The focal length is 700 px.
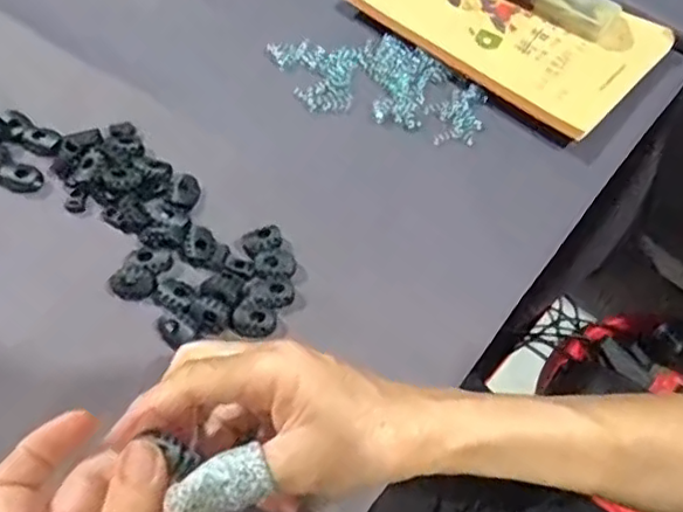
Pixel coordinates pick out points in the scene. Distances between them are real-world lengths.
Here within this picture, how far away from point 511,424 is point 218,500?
12.6 cm

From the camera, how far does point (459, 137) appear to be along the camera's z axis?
0.46m

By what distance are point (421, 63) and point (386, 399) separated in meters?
0.28

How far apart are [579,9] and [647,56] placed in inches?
2.43

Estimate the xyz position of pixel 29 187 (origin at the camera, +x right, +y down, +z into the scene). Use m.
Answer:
(-0.178, -0.041, 0.440)

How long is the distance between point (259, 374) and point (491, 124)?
0.827 ft

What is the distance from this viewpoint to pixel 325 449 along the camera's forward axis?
0.964ft

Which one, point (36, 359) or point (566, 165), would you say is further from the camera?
point (566, 165)

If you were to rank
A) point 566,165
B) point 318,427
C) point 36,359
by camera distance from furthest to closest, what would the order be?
1. point 566,165
2. point 36,359
3. point 318,427

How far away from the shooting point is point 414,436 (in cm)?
30.4

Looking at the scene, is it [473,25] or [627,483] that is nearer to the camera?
[627,483]

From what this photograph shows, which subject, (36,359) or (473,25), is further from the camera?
(473,25)

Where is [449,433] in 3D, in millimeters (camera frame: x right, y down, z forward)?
(48, 77, 308)

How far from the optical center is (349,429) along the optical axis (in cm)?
29.8

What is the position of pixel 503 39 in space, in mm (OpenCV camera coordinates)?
(120, -160, 496)

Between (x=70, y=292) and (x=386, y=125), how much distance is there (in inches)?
8.34

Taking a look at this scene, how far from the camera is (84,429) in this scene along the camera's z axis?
319 mm

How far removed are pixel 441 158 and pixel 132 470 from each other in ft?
0.88

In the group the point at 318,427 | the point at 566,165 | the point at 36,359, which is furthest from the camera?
the point at 566,165

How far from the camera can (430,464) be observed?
1.021 feet

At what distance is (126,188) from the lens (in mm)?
428

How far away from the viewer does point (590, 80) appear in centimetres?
47.3

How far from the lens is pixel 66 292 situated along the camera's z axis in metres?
0.41
